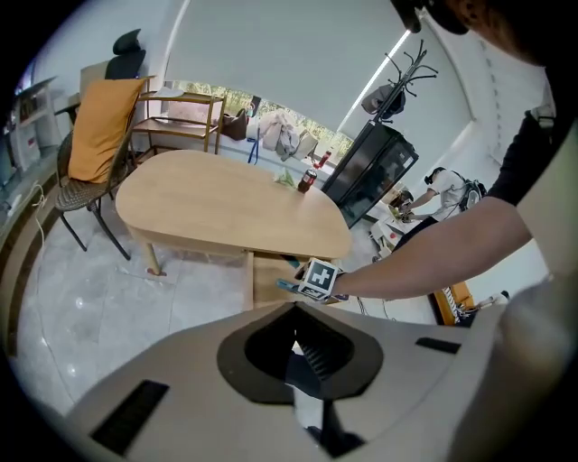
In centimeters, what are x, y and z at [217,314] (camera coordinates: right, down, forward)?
(-36.7, 41.4, 56.9)

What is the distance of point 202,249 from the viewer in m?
0.41

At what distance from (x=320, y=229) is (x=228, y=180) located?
0.43 m

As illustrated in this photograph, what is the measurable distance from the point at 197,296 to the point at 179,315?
0.430ft

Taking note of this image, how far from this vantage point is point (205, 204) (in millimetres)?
393

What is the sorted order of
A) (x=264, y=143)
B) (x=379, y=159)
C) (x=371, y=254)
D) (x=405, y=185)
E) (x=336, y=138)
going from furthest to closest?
(x=405, y=185) > (x=371, y=254) > (x=336, y=138) > (x=264, y=143) > (x=379, y=159)

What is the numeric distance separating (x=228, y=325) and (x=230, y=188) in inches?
20.31

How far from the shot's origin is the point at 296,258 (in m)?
0.56

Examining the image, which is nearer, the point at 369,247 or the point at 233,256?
the point at 233,256

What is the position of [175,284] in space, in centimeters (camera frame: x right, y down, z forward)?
(-59.2, 27.3, 55.1)

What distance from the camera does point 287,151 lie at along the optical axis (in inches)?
42.46

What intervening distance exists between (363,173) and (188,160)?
1147 millimetres

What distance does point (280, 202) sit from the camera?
0.56 m

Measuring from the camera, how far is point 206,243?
33.7 cm

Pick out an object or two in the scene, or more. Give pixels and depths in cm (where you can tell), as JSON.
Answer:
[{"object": "coat stand", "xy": [405, 76]}, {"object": "black cabinet", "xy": [370, 172], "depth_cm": 92.5}, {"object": "wide white blind", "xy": [289, 55]}, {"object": "orange cushion", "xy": [102, 131]}, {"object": "dark chair", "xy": [79, 194]}]

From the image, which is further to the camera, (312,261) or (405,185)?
(405,185)

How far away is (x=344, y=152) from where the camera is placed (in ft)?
4.68

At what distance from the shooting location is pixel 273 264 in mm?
504
